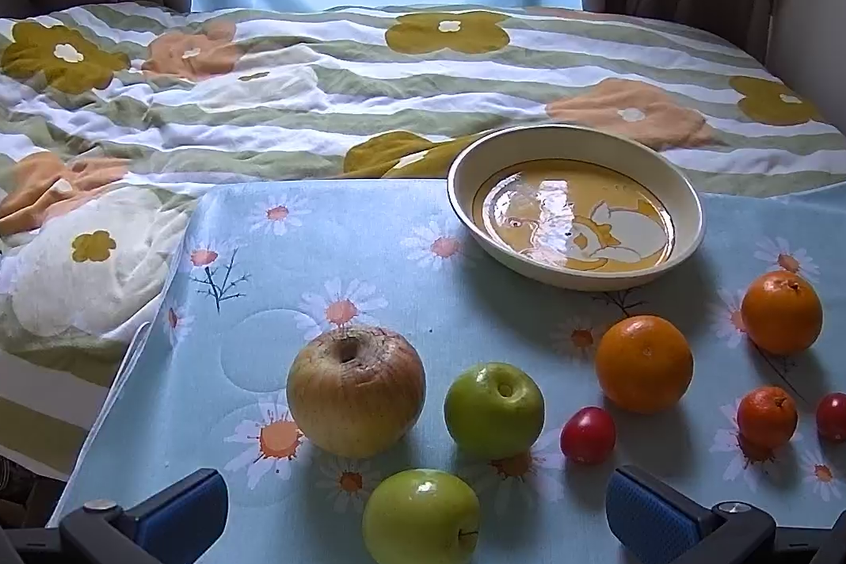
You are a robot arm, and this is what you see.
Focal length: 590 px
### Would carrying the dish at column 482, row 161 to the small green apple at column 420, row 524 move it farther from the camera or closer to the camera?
Closer

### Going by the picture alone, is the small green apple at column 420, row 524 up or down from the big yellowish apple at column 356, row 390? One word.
Down

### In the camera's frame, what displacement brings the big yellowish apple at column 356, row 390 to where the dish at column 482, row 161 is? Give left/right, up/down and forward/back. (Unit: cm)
Right: 8.5 cm, up: 17.4 cm and forward: 19.4 cm

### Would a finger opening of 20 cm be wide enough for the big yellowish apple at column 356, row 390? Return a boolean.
True

